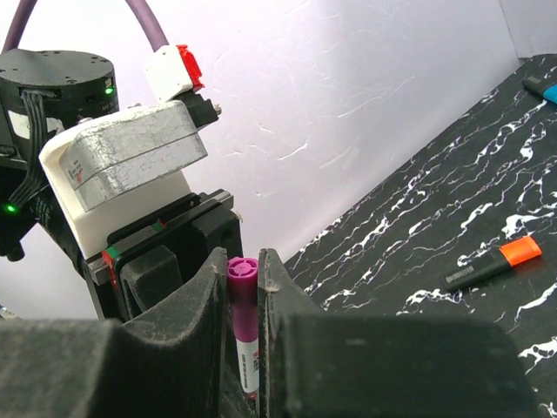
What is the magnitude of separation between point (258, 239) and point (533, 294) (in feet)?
1.398

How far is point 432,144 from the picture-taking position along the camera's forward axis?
69.2 centimetres

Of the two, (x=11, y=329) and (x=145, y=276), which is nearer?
(x=11, y=329)

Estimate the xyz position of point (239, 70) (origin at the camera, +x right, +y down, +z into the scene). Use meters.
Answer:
(-0.061, -0.218, 0.591)

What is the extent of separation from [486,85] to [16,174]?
784mm

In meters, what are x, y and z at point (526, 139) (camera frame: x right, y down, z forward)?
(0.366, -0.102, 0.568)

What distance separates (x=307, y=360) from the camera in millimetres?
33

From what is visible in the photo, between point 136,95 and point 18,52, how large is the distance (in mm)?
375

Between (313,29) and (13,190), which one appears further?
(313,29)

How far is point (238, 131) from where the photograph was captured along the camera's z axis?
62.1 centimetres

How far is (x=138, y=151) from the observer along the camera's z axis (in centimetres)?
12.3

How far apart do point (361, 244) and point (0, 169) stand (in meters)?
0.502

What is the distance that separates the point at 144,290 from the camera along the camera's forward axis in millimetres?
152

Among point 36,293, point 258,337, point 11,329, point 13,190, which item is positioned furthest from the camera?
point 36,293

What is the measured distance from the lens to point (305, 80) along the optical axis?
630 millimetres

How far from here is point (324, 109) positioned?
0.656 m

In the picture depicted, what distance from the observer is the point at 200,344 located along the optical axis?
7.4cm
